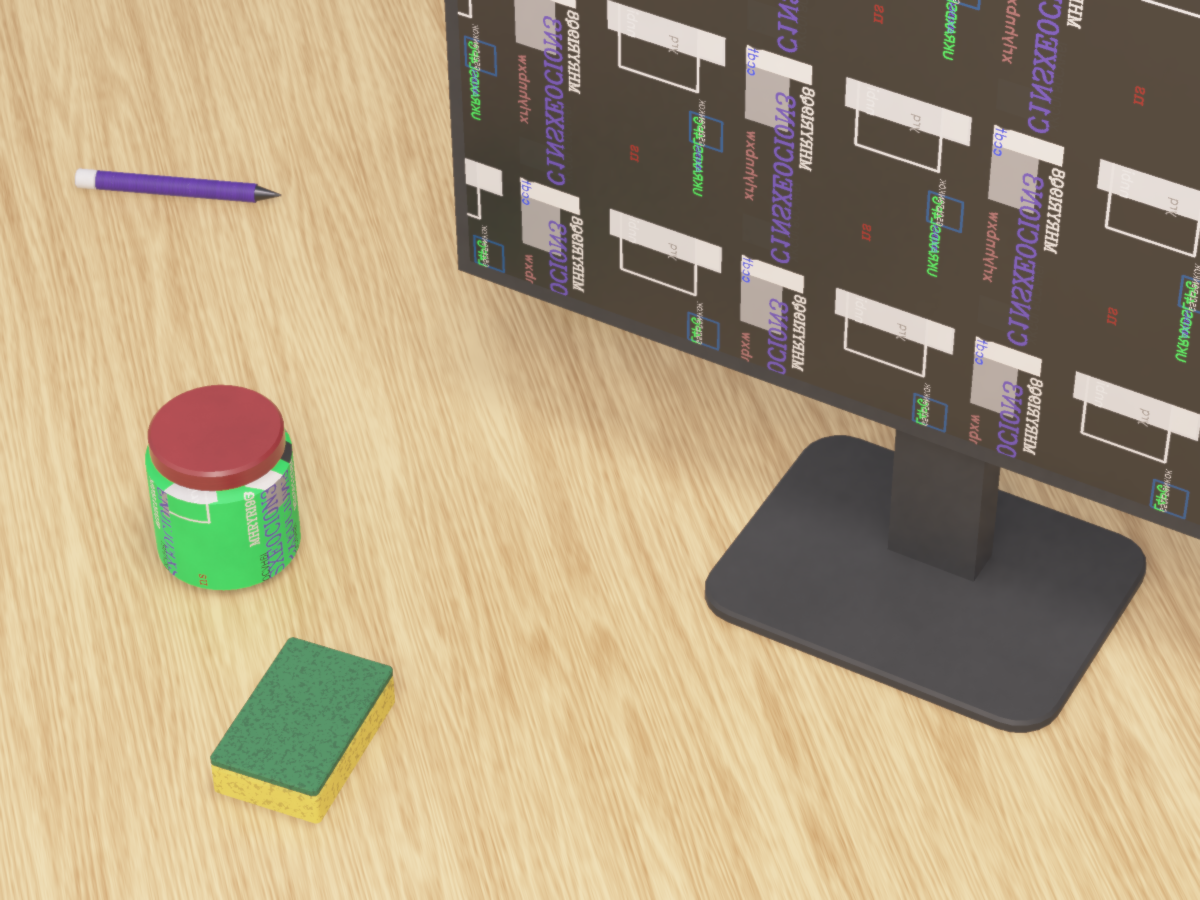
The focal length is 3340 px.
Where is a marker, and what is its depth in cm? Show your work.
Pixel: (172, 186)
Opposite edges: (75, 177), (281, 195)
Size in the image = sqrt((281 - 75)^2 + (195 - 177)^2) = 207 px
Actual size ≈ 13.8 cm
Distance = focal length * actual size / size in the image = 3340 * 13.8 / 207 = 222.7 cm
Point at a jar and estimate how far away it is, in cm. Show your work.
Pixel: (222, 487)
Opposite edges: (211, 385), (232, 589)
Size in the image = sqrt((232 - 211)^2 + (589 - 385)^2) = 205 px
Actual size ≈ 11.8 cm
Distance = focal length * actual size / size in the image = 3340 * 11.8 / 205 = 192.3 cm
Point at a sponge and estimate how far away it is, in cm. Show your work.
Pixel: (303, 730)
Opposite edges: (255, 804), (349, 654)
Size in the image = sqrt((349 - 255)^2 + (804 - 654)^2) = 177 px
Actual size ≈ 10.3 cm
Distance = focal length * actual size / size in the image = 3340 * 10.3 / 177 = 194.4 cm
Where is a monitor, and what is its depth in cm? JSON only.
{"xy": [881, 284], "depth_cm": 180.2}
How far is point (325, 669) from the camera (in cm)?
185.3
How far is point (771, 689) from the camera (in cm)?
187.7
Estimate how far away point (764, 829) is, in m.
1.802
